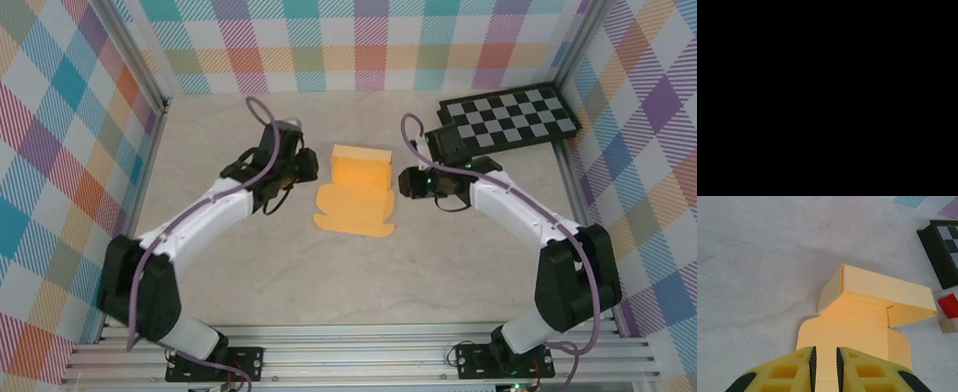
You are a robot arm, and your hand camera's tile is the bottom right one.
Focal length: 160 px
tcp to the tan block at 949,325 along the approach axis, how far
Report lengths in centimeters. No need to be exact. -> 21 cm.
From the jaws, how far left or right is the tan block at 949,325? Report lengths in centimeters. No need to be exact. -> 27 cm to the right.
Lateral offset direction of the small red block at 948,305 relative to the TCP: left or right? -> Right.
How far ahead along the tool axis is the small red block at 948,305 from the TCP? Report lengths in centimeters. No need to be exact. -> 25 cm.
